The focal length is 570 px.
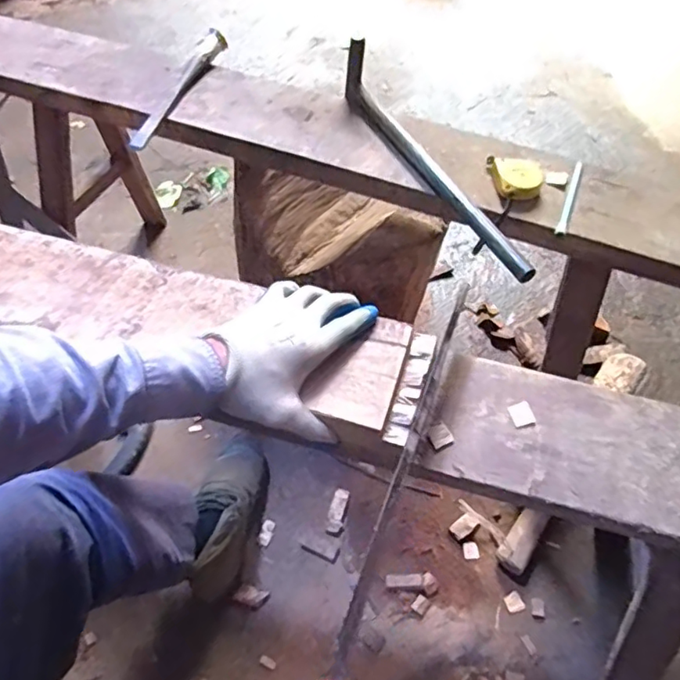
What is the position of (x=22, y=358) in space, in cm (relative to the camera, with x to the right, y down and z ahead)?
(-19.7, 1.2, 35.4)

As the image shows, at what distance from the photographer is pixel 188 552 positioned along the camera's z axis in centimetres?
75.0

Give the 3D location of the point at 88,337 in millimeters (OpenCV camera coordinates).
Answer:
(-236, -2, 537)

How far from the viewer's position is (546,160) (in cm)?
76.3

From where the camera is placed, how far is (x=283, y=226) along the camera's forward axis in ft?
2.97

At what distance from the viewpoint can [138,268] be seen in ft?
1.91

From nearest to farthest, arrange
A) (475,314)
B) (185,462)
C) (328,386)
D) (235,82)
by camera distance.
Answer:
1. (328,386)
2. (235,82)
3. (185,462)
4. (475,314)

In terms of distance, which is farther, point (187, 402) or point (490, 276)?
point (490, 276)

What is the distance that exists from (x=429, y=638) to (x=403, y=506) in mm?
198

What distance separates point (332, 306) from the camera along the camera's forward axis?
52.6cm

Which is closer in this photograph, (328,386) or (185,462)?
(328,386)

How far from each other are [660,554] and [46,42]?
3.501ft

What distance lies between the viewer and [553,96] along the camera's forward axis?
1.68 metres

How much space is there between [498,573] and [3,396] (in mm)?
795

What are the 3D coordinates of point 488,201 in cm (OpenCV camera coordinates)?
(18.5, -17.2, 70.8)

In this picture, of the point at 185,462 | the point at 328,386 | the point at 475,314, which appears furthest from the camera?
the point at 475,314

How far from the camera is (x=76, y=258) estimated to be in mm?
590

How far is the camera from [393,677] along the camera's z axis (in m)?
0.81

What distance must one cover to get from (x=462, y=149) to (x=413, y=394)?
397mm

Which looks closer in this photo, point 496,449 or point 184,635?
point 496,449

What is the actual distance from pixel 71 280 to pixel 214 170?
923 mm

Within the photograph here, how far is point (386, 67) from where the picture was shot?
1768mm

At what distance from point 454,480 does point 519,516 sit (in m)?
0.49
